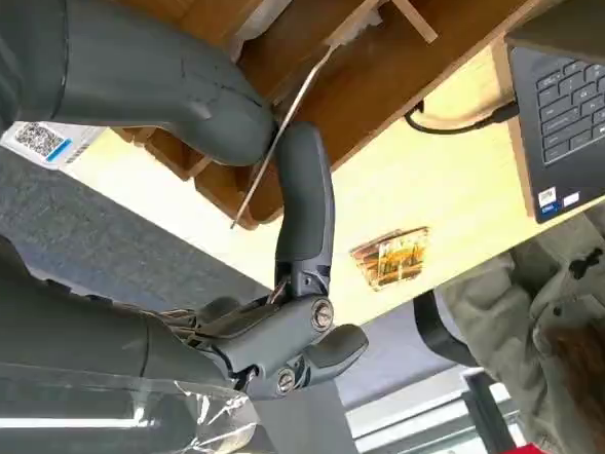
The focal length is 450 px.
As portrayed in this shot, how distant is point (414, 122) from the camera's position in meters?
0.329

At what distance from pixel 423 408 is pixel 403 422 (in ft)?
0.971

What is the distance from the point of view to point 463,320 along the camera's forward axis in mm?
816

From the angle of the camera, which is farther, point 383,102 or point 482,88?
point 482,88

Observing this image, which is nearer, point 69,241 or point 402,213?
point 402,213

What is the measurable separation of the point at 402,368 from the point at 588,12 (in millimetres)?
3103

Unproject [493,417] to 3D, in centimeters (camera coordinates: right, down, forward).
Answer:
(143.1, 143.1, 338.1)

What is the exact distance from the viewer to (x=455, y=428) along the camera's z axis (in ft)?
11.673

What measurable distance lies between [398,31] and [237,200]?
92mm

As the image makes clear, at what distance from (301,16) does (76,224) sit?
1.444 metres

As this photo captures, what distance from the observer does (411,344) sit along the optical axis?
109.94 inches

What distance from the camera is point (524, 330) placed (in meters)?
0.751

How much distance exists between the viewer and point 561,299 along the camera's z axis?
74.1cm

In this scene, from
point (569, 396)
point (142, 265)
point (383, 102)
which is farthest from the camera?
point (142, 265)

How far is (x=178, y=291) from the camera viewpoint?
181.4cm

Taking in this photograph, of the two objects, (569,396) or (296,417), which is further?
(296,417)

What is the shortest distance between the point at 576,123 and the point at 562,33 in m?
0.152

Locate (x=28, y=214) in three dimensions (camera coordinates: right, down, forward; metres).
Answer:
(-0.838, -0.039, 1.322)

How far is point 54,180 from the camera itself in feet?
4.120

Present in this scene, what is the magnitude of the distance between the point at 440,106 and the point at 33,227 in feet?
4.625

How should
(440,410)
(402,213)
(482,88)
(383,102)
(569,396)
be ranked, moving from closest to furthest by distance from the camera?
1. (383,102)
2. (482,88)
3. (402,213)
4. (569,396)
5. (440,410)

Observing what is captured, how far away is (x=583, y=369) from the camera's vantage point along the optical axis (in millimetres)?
679

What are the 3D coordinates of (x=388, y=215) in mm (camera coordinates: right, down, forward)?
(82, -11, 430)
